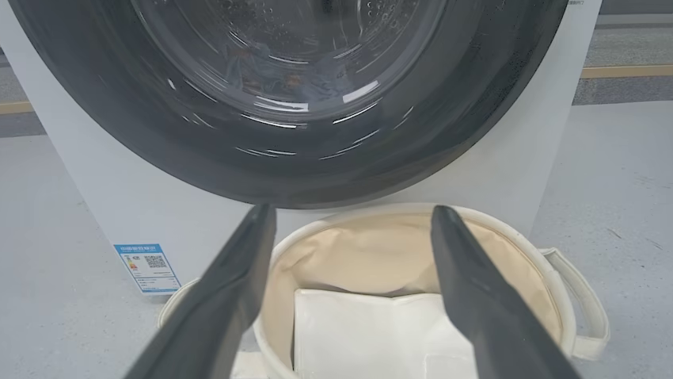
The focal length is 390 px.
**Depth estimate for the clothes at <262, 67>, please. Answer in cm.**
45.9 cm.

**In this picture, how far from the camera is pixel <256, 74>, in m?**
0.461 m.

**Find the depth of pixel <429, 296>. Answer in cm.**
55.6 cm.

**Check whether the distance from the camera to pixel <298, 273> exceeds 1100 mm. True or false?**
False.

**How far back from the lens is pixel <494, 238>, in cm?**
46.0 cm.

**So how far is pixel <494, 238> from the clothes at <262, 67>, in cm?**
34.2 cm.

